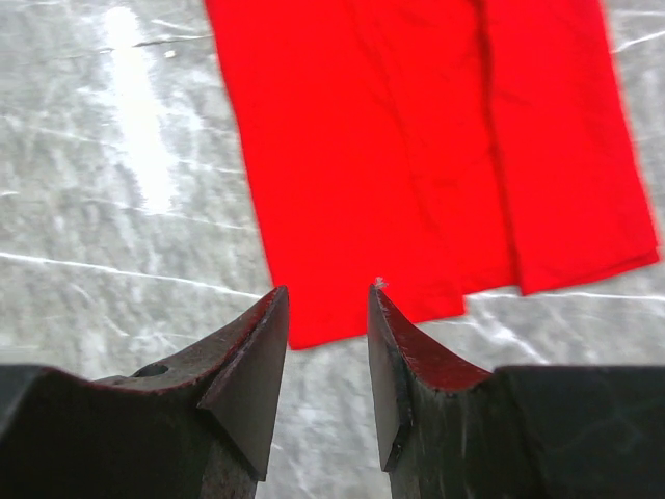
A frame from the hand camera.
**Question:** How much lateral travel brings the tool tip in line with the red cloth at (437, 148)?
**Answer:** 6.8cm to the right.

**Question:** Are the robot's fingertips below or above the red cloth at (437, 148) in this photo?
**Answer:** Below.

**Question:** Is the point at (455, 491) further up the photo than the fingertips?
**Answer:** No.

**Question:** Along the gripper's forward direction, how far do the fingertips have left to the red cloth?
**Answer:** 14.1cm.

